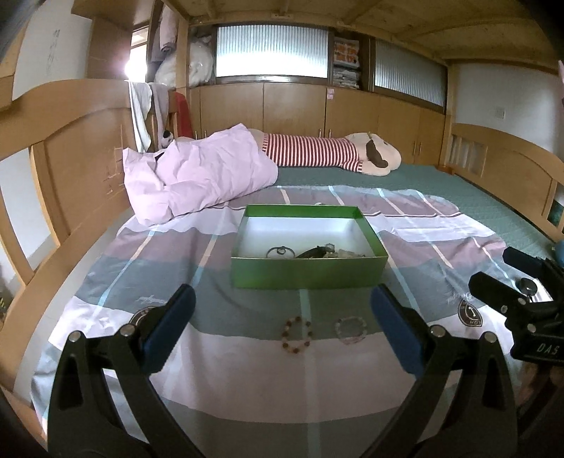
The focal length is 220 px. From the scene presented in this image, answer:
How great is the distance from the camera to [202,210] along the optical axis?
63.4 centimetres

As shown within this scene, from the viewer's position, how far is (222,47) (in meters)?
0.988

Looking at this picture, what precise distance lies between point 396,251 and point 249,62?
4.336ft

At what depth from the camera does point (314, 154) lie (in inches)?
42.57

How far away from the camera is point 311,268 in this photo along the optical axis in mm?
354

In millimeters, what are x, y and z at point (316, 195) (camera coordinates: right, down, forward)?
(124, -103, 771)

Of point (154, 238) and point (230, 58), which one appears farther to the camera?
point (230, 58)

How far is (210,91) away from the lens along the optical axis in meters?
1.068

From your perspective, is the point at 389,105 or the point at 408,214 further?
the point at 389,105

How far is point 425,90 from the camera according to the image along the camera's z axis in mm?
1163

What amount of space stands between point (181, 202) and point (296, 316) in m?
0.452

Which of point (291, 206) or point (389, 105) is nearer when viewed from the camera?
point (291, 206)

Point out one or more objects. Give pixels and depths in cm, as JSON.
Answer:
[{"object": "striped plush toy", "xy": [327, 151], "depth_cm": 108.4}, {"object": "green box", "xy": [308, 271], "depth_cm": 35.8}, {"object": "pink pillow", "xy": [197, 175], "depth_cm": 63.3}]

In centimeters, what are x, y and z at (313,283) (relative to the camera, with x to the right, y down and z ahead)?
(5.7, 10.6, 37.4)

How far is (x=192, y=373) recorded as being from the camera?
0.725ft

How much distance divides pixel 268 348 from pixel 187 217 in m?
0.453

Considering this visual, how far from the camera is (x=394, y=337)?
0.079m

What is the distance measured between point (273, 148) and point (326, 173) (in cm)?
29.8
